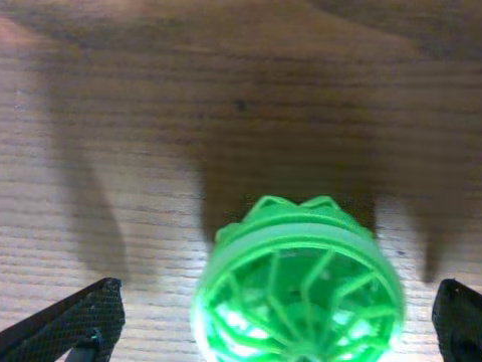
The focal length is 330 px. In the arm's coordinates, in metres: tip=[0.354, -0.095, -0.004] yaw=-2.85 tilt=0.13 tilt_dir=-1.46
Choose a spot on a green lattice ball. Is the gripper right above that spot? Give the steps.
Green lattice ball: at (295, 287)
Spot straight below the gripper: (270, 297)
Offset right in the picture ≈ 0.005 m
Offset up in the picture ≈ 0.018 m
Picture right, in the arm's axes = (cos(yaw), sin(yaw)) = (cos(-2.85), sin(-2.85)) = (-0.958, -0.287)
Picture up, in the arm's axes = (-sin(yaw), cos(yaw)) = (0.287, -0.958)
Move = offset right * picture right + offset up * picture up = 0.005 * (-0.958, -0.287) + 0.018 * (0.287, -0.958) = (0.000, -0.019) m
Target = tip + move = (0.354, -0.095) + (0.000, -0.019) = (0.354, -0.114) m
Distance to move = sqrt(0.000^2 + (-0.019)^2) = 0.019 m
Lined up (within 0.02 m)? 0.019 < 0.02, so yes
